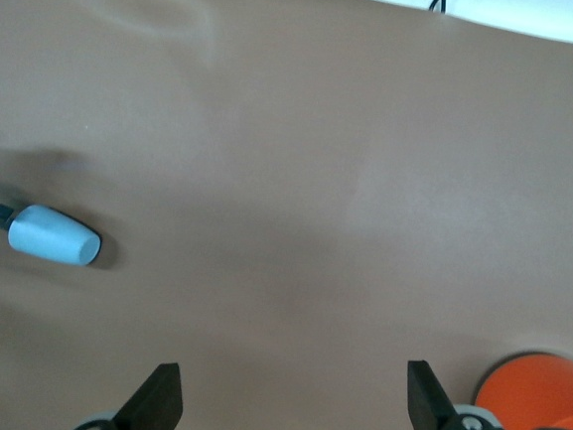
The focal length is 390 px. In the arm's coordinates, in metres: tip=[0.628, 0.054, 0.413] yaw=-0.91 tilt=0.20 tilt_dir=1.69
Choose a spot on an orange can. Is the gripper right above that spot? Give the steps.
Orange can: pixel (532, 391)
Where the gripper would land: (359, 263)
Error right in the image ~ 0.208 m
Error up in the image ~ -0.139 m
Image right, in the arm's axes = (cos(yaw), sin(yaw)) = (cos(-0.91), sin(-0.91)) = (0.614, -0.790)
Image up, in the arm's axes = (-sin(yaw), cos(yaw)) = (0.790, 0.614)
Move = error right * image right + error up * image up = 0.208 * (0.614, -0.790) + (-0.139) * (0.790, 0.614) = (0.018, -0.250) m
New position = tip + move = (0.628, 0.054) + (0.018, -0.250) = (0.646, -0.196) m
Distance to move = sqrt(0.018**2 + (-0.250)**2) = 0.251 m
Lined up (within 0.02 m)? 0.251 >= 0.02, so no
